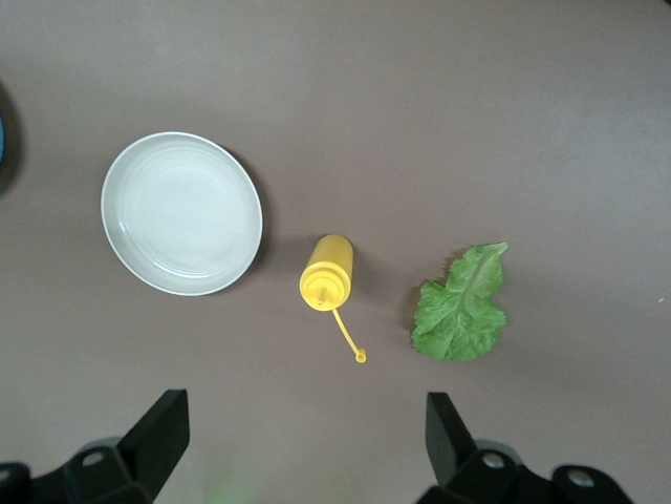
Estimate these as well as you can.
The real-world distance between the surface at <364, 196> and the surface at <543, 112> is approximately 22.3 centimeters.
The estimated depth of the surface at <524, 449> from the camera is 56.6 centimeters.
The photo places the surface at <79, 226> at a depth of 52.3 centimeters.
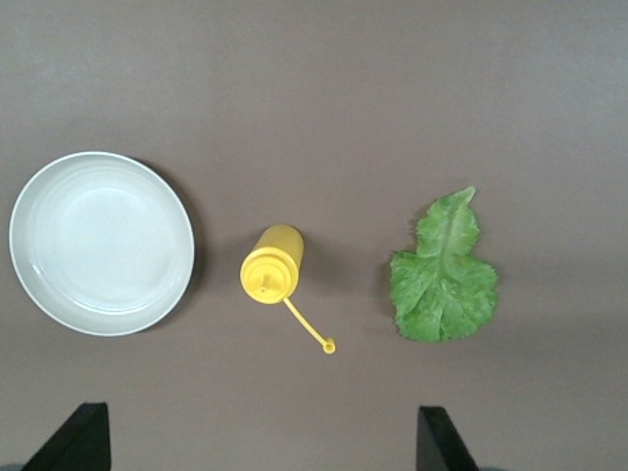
The real-world distance between the surface at <418, 329> and the surface at <368, 243> is approximately 10.5 centimeters.
The estimated depth of the surface at <252, 117> from the camera is 54.3 centimeters.
The photo places the surface at <178, 15> at a depth of 52.6 centimeters.
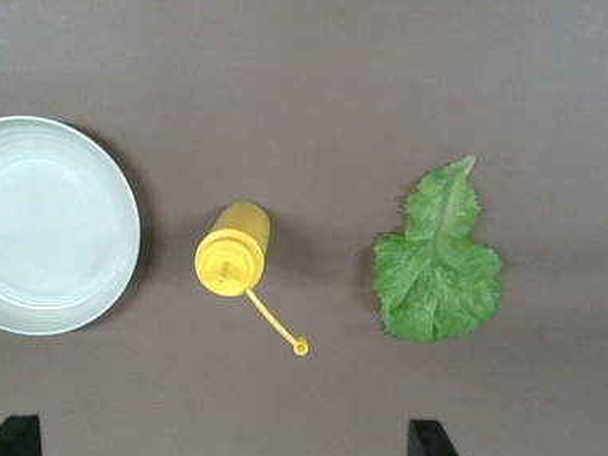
The real-world distance between the surface at <553, 414> and the surface at <255, 239> is approximately 35.1 centimeters.
The estimated depth of the surface at <255, 239> from the camera is 45.4 centimeters.
The photo places the surface at <553, 414> at a depth of 60.3 centimeters.
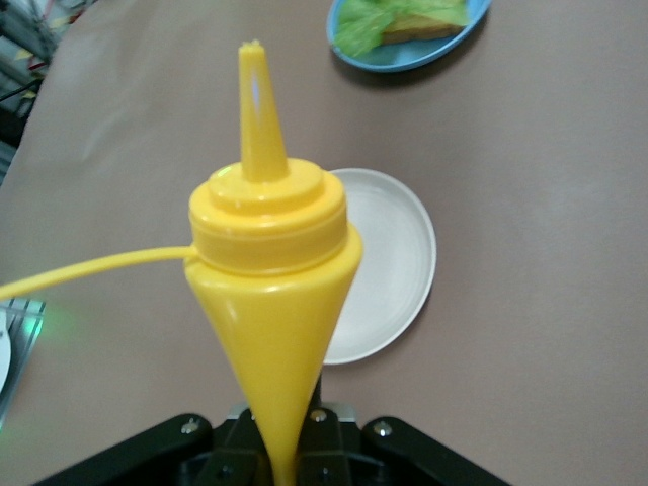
The real-world distance between the surface at <30, 163> and the surface at <616, 458> is approximately 91.8 centimeters.
The estimated depth of the surface at <257, 210> from the camera is 8.8 centimeters.
The photo places the surface at <142, 356> at a depth of 47.0 centimeters.
